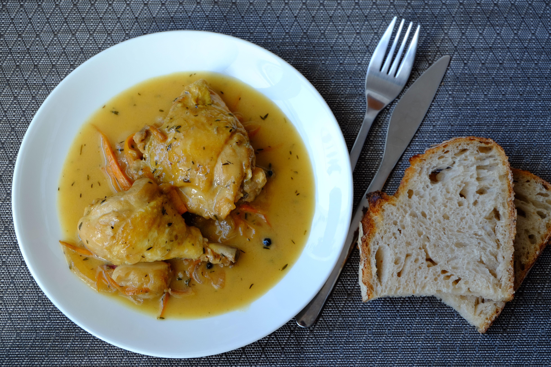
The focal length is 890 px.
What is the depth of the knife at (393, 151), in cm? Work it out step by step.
Edges: (437, 60), (297, 323)
Physical span across the view ≈ 20.9 cm
Span in pixels = sqrt((437 - 297)^2 + (323 - 60)^2) = 298 px
Distance = focal length * physical span / span in pixels = 890 * 20.9 / 298 = 62.4 cm
